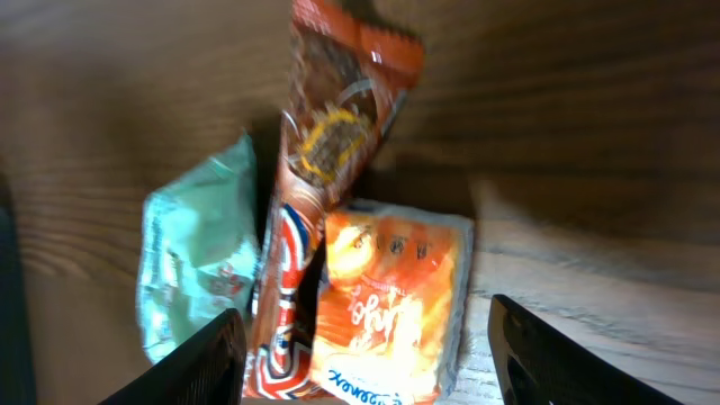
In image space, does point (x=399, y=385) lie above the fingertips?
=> No.
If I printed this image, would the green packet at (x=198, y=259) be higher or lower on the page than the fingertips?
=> In the image, the green packet at (x=198, y=259) appears higher than the fingertips.
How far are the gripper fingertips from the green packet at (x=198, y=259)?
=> 2.9 inches, roughly.
